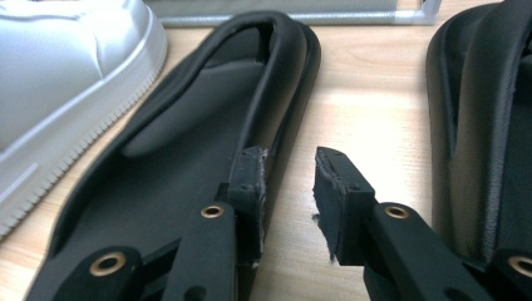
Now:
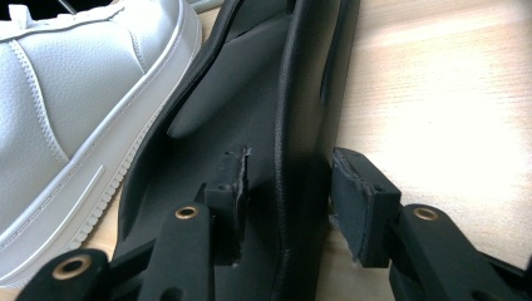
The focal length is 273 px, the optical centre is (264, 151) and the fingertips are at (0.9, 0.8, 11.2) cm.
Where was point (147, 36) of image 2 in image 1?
[112, 43]
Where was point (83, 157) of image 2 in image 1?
[16, 152]
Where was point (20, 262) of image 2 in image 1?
out of view
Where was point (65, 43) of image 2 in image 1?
[22, 32]
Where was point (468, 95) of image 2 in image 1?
[379, 158]
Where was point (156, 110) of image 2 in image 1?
[102, 120]
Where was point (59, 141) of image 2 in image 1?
out of view
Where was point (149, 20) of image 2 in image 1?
[117, 28]
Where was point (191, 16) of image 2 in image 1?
[159, 32]
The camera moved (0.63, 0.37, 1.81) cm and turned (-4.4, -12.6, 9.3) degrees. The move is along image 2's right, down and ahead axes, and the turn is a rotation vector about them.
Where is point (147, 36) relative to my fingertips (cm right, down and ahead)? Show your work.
In image 1: (112, 43)
Lens distortion: small
With the camera's turn undone = (112, 43) rotated by (4.4, 12.6, -9.3) degrees = (164, 50)
Disparity in x = 164 − 147 = 17 px
Pixels from centre = 164 − 264 = -100 px
Depth = (focal length × move right − pixels from centre × move ahead) ÷ disparity = (273 × 0.63 − (-100) × 1.81) ÷ 17 = (171.99 − (-181)) ÷ 17 = 352.99 ÷ 17 = 20.8 cm
Right of the camera = (x − centre x) × depth ÷ focal length = (147 − 264) × 20.8 ÷ 273 = -8.9 cm
Down from the camera = (y − centre y) × depth ÷ focal length = (36 − 151) × 20.8 ÷ 273 = -8.8 cm
From the fingertips = (right, down, depth) − fingertips = (-8.9, -8.8, 20.8) − (0.9, 0.8, 11.2) = (-9.8, -9.6, 9.6) cm
Between the fingers? no
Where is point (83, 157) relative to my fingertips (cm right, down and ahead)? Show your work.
In image 1: (16, 152)
Lens distortion: small
With the camera's turn undone = (16, 152) rotated by (4.4, 12.6, -9.3) degrees = (110, 162)
Disparity in x = 110 − 83 = 27 px
Pixels from centre = 110 − 264 = -154 px
Depth = (focal length × move right − pixels from centre × move ahead) ÷ disparity = (273 × 0.63 − (-154) × 1.81) ÷ 27 = (171.99 − (-278.74)) ÷ 27 = 450.73 ÷ 27 = 16.7 cm
Right of the camera = (x − centre x) × depth ÷ focal length = (83 − 264) × 16.7 ÷ 273 = -11.1 cm
Down from the camera = (y − centre y) × depth ÷ focal length = (157 − 151) × 16.7 ÷ 273 = 0.4 cm
From the fingertips = (right, down, depth) − fingertips = (-11.1, 0.4, 16.7) − (0.9, 0.8, 11.2) = (-12.0, -0.4, 5.5) cm
Between the fingers? no
